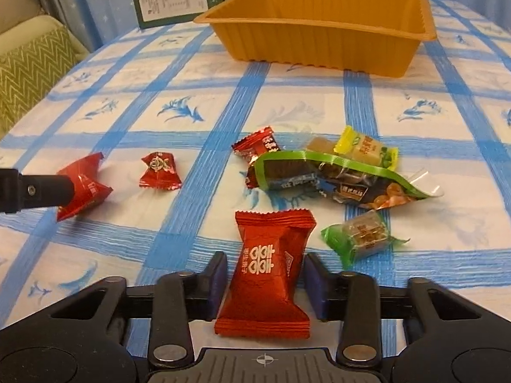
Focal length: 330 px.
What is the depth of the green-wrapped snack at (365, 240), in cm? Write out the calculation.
True span ≈ 2.2 cm
Edges: (354, 217), (372, 254)
Span in the image = sqrt((372 - 354)^2 + (254 - 217)^2) = 41 px
Distance from the camera = focal length * true span / span in the image = 330 * 2.2 / 41 = 17.7 cm
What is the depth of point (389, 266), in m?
0.17
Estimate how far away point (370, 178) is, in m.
0.18
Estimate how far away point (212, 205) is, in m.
0.22
